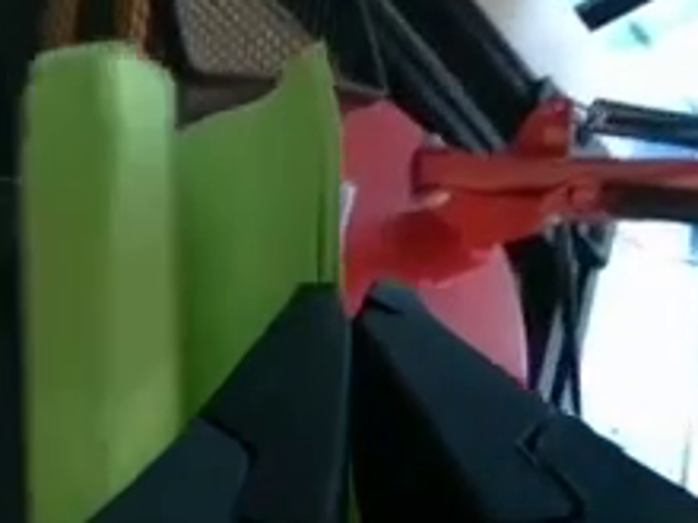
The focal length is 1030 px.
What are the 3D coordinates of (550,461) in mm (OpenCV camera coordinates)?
(13, 13, 71)

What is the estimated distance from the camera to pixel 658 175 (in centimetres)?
27.8

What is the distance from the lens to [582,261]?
0.405m

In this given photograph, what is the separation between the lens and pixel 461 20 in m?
0.409

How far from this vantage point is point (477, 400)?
0.263 ft

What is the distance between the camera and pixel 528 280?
383 mm

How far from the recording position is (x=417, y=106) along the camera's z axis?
0.379m

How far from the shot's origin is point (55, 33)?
0.698ft

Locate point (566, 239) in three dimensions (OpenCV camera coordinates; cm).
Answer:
(8.1, -0.9, 40.1)

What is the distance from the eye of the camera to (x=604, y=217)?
0.286m

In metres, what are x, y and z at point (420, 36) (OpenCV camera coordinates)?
(0.027, -0.089, 0.403)

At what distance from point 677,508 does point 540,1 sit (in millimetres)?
467

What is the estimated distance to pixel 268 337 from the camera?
0.296 ft
